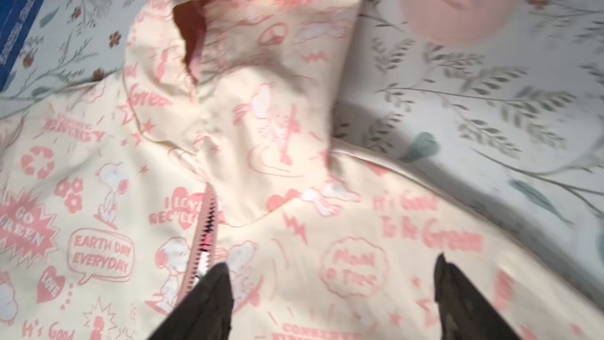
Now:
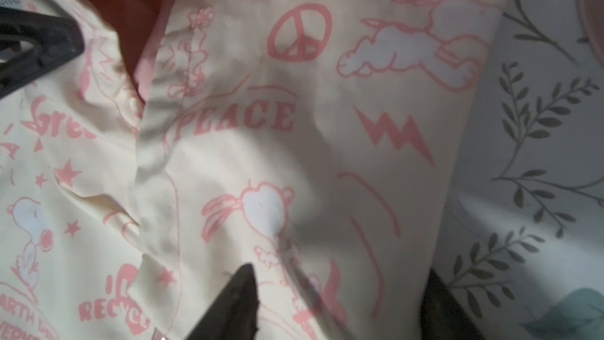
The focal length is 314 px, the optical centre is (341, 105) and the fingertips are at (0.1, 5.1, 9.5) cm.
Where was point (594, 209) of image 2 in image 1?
[421, 95]
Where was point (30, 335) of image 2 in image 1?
[107, 257]
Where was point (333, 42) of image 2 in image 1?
[288, 34]
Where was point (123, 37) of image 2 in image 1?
[187, 44]
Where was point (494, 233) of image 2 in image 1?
[378, 117]
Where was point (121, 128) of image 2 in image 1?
[182, 94]
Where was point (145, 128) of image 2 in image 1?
[201, 81]
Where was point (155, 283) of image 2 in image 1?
[210, 151]
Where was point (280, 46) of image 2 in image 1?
[264, 41]
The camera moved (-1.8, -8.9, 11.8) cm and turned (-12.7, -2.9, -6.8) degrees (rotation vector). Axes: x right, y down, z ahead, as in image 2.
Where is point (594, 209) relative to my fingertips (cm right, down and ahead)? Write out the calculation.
Match in image 1: (421, 95)
Lens distortion: small
With the camera's turn undone = (421, 95) rotated by (12.7, 2.9, 6.8) degrees = (446, 34)
Shift in y = 34 − 209 = -175 px
Pixels from centre = 34 − 105 = -71 px
Depth = (focal length × move down − pixels from centre × move ahead) ÷ shift = (314 × (-8.9) − (-71) × 11.8) ÷ (-175) = (-2794.6 − (-837.8)) ÷ (-175) = -1956.8 ÷ (-175) = 11.2 cm
Right of the camera ≈ 9.1 cm
Down from the camera ≈ 3.4 cm
From the fingertips = (right, down, depth) − fingertips = (9.1, 3.4, 11.2) − (0.1, 5.1, 9.5) = (9.0, -1.7, 1.7) cm
Between the fingers? no
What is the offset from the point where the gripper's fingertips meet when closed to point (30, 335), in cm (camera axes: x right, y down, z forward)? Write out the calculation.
Match in image 1: (107, 257)
Lens distortion: small
With the camera's turn undone = (107, 257) rotated by (12.7, 2.9, 6.8) degrees = (134, 151)
Shift in y = 151 − 335 = -184 px
Pixels from centre = 151 − 105 = 46 px
Depth = (focal length × move down − pixels from centre × move ahead) ÷ shift = (314 × (-8.9) − 46 × 11.8) ÷ (-184) = (-2794.6 − 542.8) ÷ (-184) = -3337.4 ÷ (-184) = 18.1 cm
Right of the camera ≈ -18.0 cm
Down from the camera ≈ 12.4 cm
From the fingertips = (right, down, depth) − fingertips = (-18.0, 12.4, 18.1) − (0.1, 5.1, 9.5) = (-18.1, 7.3, 8.6) cm
Between the fingers? no
